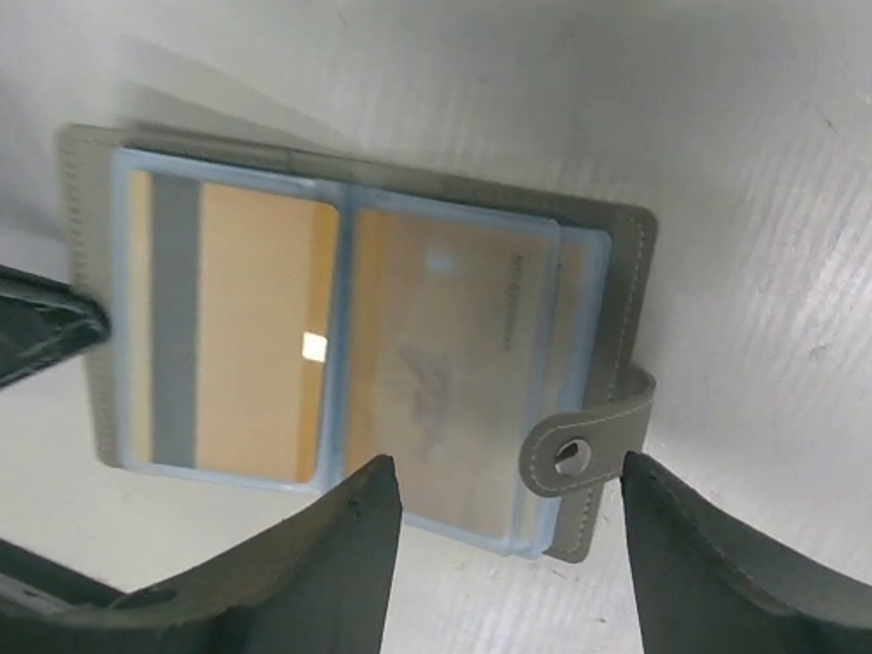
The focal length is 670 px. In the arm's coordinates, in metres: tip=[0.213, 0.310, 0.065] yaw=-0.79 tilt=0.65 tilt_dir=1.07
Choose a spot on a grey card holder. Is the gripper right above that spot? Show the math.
Grey card holder: pixel (571, 453)
Going straight down, the gripper lands at: (517, 448)
Offset right in the picture: about 0.012 m
Offset up in the picture: about -0.002 m
Picture right, in the arm's axes = (cos(yaw), sin(yaw)) = (cos(-0.79), sin(-0.79)) = (0.704, -0.710)
Picture up, in the arm's axes = (-sin(yaw), cos(yaw)) = (0.710, 0.704)
Move = offset right * picture right + offset up * picture up = 0.012 * (0.704, -0.710) + (-0.002) * (0.710, 0.704) = (0.007, -0.010) m
New position = tip + move = (0.213, 0.310) + (0.007, -0.010) = (0.220, 0.300) m
Length of the move = sqrt(0.007^2 + (-0.010)^2) = 0.012 m
Lined up (within 0.02 m)? 0.012 < 0.02, so yes
